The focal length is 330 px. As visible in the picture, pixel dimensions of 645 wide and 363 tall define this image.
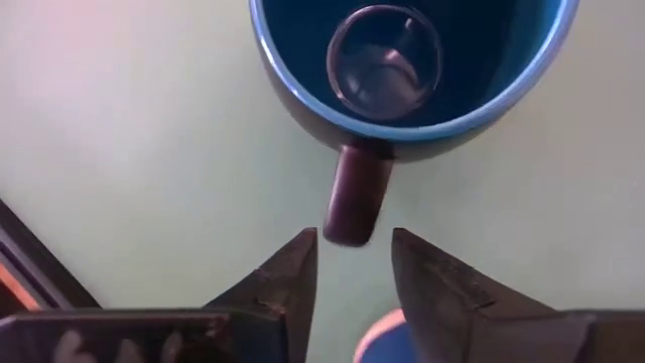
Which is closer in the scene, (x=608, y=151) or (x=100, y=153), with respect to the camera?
(x=608, y=151)

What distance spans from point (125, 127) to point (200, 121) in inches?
2.10

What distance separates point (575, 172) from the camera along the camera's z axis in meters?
0.19

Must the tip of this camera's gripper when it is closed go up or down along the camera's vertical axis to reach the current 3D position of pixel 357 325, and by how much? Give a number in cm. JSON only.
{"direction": "down", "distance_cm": 7.3}

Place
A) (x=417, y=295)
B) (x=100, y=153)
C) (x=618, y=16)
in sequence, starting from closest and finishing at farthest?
(x=417, y=295)
(x=618, y=16)
(x=100, y=153)

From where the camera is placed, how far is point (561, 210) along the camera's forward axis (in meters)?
0.19

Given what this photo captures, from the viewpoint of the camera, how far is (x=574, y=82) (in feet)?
0.60

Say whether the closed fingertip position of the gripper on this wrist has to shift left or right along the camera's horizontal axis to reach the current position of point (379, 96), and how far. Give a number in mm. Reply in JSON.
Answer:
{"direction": "right", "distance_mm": 20}

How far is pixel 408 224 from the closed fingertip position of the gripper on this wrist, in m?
0.10

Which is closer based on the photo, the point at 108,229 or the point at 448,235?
the point at 448,235

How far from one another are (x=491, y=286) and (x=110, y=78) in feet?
0.81

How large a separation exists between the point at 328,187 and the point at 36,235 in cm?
21.6

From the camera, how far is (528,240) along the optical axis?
0.20m

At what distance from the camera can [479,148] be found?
193mm

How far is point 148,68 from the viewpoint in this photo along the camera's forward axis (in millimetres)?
210

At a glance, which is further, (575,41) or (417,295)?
(575,41)

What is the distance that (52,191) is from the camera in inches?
9.04

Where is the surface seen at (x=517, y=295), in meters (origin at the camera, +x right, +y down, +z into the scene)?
(0.038, 0.022, 0.063)

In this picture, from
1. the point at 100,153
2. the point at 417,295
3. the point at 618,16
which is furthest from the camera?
the point at 100,153

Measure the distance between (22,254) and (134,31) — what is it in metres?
0.18

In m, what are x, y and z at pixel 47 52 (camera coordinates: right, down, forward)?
(-0.187, -0.089, 0.217)

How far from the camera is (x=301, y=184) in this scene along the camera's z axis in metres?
0.21

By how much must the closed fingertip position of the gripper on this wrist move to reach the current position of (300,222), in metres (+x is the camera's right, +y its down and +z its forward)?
(-0.026, 0.005, 0.101)

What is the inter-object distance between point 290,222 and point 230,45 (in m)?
0.12

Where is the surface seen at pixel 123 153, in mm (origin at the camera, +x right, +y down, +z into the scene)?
(-137, -21, 219)

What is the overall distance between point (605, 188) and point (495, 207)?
0.06 m

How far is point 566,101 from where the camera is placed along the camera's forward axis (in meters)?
0.18
